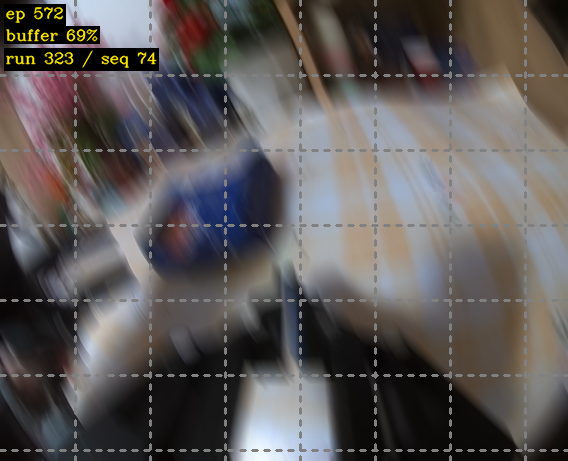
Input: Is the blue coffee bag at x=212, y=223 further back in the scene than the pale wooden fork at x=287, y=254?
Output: yes
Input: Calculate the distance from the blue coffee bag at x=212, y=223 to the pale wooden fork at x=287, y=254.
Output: 92 mm
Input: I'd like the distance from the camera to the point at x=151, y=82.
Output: 486 mm
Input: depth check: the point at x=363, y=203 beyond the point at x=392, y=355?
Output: yes
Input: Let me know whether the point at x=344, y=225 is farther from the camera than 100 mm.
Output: yes
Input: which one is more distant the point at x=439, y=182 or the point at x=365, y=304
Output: the point at x=439, y=182
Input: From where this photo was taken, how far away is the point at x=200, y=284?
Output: 191 mm
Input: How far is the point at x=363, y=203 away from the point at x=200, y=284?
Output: 166 mm
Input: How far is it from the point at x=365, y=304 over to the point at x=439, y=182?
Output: 134 mm
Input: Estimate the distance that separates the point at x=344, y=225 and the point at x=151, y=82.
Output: 732 mm
